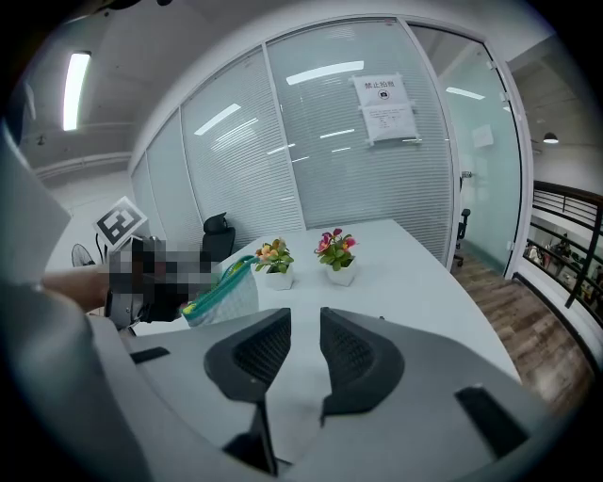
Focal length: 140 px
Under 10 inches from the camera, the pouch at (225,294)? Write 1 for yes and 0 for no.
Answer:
1
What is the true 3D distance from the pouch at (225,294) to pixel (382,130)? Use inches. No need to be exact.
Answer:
roughly 42 inches
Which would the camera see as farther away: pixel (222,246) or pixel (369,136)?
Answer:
pixel (222,246)
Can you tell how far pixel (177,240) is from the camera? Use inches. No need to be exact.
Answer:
roughly 62 inches
